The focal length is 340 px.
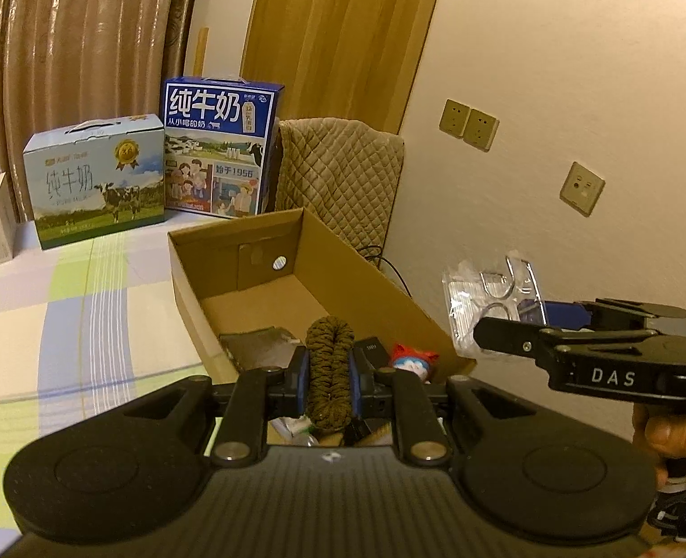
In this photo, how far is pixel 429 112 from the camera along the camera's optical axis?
82.6cm

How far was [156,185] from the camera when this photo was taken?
1.781 ft

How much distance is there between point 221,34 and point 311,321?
2.459ft

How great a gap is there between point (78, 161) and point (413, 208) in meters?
0.851

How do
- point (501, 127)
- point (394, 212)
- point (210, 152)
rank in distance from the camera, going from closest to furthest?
point (210, 152), point (501, 127), point (394, 212)

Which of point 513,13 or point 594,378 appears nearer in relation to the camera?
point 594,378

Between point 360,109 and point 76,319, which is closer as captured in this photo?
point 76,319

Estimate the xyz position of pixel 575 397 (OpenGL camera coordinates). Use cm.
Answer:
(56.2, -28.6, -63.0)

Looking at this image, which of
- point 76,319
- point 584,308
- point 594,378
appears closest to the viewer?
point 594,378

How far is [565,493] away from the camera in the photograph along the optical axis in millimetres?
41

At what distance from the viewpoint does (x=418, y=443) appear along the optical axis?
6.4 centimetres

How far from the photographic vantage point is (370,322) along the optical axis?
0.443 meters

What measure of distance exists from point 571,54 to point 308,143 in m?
0.651

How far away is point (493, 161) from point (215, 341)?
729 millimetres

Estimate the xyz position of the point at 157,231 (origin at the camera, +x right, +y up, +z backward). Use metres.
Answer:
(-0.355, 0.091, -0.573)

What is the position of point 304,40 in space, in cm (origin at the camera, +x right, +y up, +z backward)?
(-8.2, 52.8, -60.5)

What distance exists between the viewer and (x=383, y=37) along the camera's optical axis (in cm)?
69.3

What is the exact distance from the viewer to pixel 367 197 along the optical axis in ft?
3.048

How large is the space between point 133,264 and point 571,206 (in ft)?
2.805

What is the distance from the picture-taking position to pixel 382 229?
103.1 cm

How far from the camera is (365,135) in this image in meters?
0.820

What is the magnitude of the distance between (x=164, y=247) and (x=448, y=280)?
508 mm

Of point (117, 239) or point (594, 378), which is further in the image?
point (117, 239)
